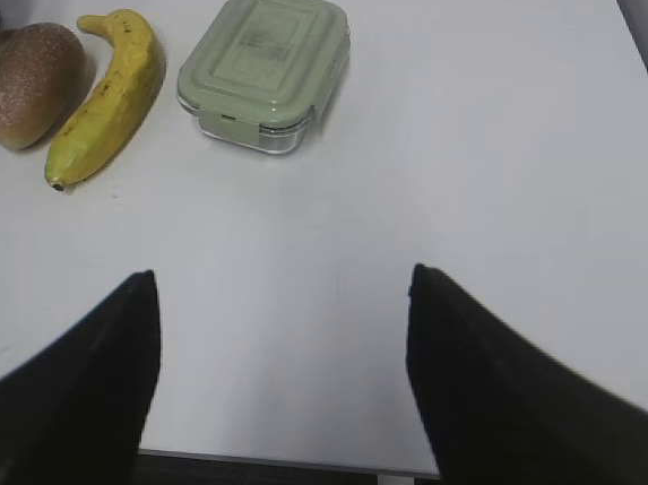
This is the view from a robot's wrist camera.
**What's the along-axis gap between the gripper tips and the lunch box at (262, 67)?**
0.308 metres.

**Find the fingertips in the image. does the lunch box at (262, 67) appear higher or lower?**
Higher.

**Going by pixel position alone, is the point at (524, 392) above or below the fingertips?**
Below.

